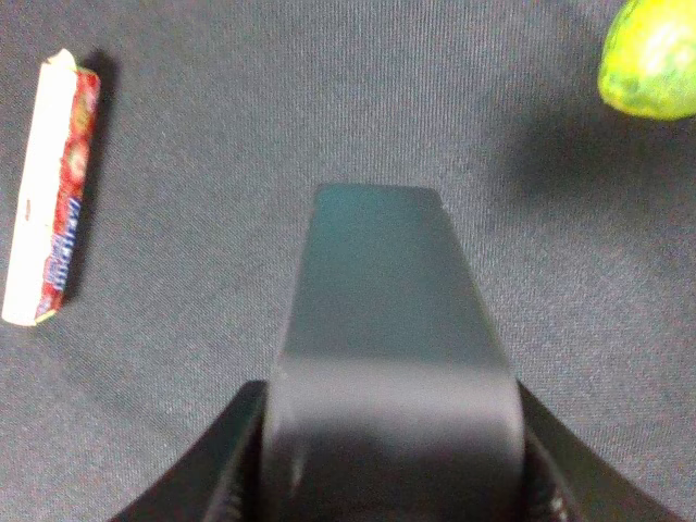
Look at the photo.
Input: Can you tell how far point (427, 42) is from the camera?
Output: I'd say 0.323 m.
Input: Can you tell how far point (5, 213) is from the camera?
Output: I'd say 0.349 m.
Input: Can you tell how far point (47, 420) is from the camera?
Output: I'd say 0.371 m.
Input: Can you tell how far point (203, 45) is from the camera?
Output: I'd say 0.328 m.
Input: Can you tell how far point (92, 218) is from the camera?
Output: I'd say 0.348 m.
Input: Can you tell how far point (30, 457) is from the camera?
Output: I'd say 0.376 m.
